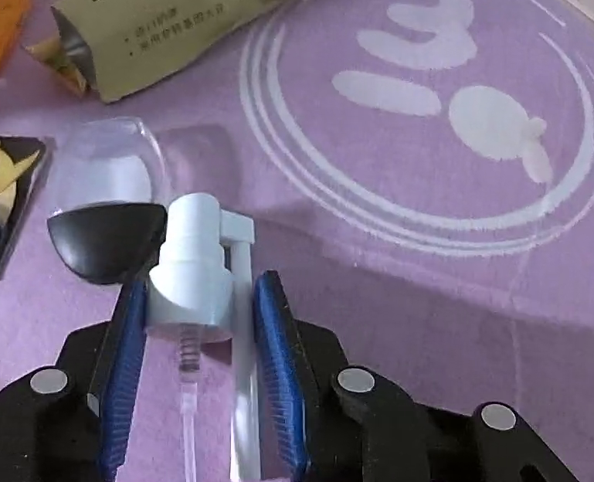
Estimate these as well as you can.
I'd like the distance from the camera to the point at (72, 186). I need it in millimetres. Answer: The camera is 146 mm from the point at (72, 186).
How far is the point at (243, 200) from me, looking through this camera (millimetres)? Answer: 147 mm.
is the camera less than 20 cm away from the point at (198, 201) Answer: Yes
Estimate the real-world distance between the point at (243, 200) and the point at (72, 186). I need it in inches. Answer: Estimated: 2.3 in.
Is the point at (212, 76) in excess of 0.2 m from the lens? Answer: No
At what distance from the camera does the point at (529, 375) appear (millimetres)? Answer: The camera is 122 mm from the point at (529, 375).
